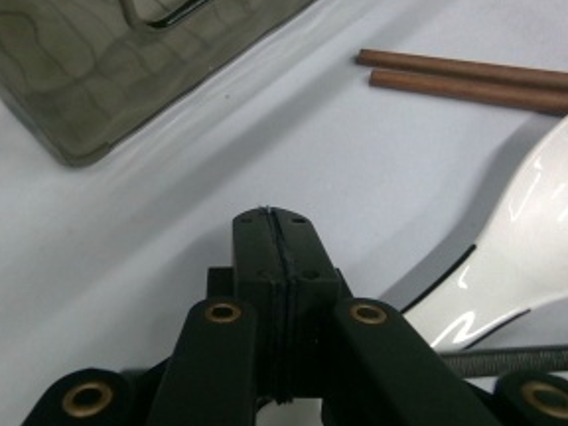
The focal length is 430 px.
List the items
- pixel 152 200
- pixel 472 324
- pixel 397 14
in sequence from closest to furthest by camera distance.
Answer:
pixel 472 324 → pixel 152 200 → pixel 397 14

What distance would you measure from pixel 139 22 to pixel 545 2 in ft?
0.456

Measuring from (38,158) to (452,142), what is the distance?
0.414 ft

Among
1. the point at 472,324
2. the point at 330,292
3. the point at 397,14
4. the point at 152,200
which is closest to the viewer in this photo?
the point at 330,292

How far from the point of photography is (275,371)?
0.259 ft

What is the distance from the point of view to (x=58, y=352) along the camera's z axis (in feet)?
0.345

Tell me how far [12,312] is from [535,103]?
0.535 ft

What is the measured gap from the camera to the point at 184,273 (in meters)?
0.115

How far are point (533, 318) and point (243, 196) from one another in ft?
0.270

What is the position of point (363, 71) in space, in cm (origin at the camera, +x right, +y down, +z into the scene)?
(2.5, -4.6, 14.3)

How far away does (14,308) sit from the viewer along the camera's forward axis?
10.8 cm

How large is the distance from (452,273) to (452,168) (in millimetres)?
39

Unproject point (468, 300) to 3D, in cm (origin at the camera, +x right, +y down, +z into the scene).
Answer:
(4.2, 2.0, 10.5)

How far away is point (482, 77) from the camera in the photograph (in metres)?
0.141

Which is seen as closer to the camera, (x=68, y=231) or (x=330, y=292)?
(x=330, y=292)

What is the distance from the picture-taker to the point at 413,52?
5.80 inches

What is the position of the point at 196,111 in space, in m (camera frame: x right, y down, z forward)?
(-0.028, -0.032, 0.134)

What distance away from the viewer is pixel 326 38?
5.79 inches

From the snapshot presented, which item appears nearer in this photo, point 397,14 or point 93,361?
point 93,361

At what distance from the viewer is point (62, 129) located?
0.342ft

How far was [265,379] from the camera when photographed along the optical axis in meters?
0.079

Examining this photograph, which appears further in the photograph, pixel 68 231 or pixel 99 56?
pixel 68 231

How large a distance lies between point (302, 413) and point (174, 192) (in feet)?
0.227
